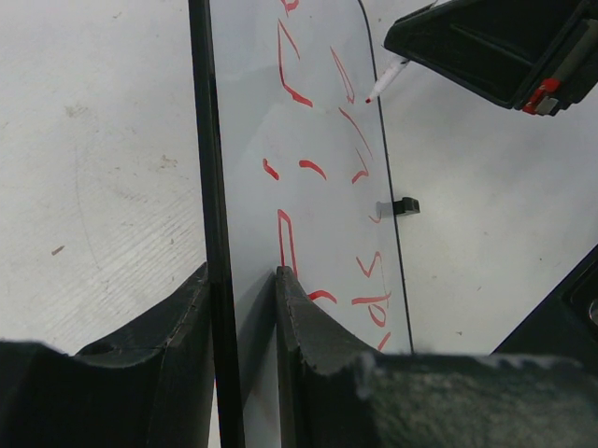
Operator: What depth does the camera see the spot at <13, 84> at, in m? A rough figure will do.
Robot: 0.34 m
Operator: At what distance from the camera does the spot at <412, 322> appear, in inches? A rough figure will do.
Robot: 16 in
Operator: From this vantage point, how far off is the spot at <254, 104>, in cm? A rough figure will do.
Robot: 16 cm
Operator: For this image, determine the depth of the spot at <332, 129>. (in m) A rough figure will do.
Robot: 0.25 m
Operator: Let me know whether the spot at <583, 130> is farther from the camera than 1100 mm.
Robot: no
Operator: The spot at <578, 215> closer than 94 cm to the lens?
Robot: yes
